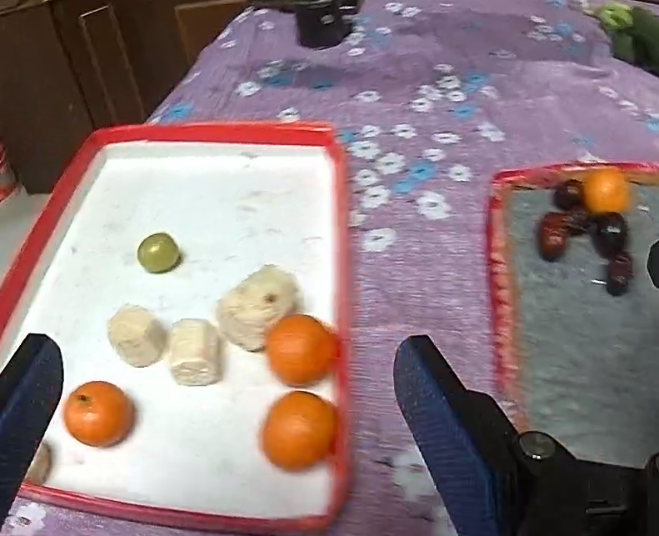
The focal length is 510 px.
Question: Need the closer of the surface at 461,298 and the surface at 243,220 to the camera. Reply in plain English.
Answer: The nearer one is the surface at 461,298.

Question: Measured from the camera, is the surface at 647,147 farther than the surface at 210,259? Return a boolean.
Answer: true

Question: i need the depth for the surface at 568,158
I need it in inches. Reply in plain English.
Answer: The depth is 14.8 in.

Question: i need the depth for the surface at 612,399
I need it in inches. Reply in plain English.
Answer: About 9.1 in.

